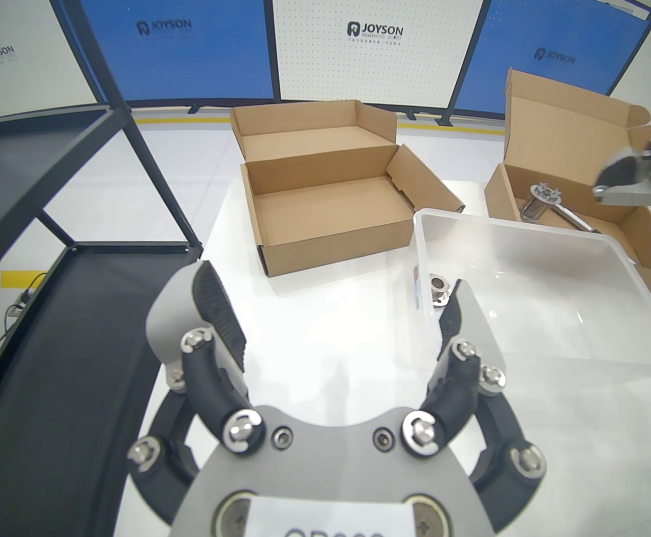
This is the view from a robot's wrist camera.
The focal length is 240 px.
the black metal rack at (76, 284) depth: 555 millimetres
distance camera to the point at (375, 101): 1803 millimetres
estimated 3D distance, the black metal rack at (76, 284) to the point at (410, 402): 759 millimetres
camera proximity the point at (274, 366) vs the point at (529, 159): The point at (274, 366)
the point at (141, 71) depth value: 1710 millimetres
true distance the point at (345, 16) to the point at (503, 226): 1875 millimetres
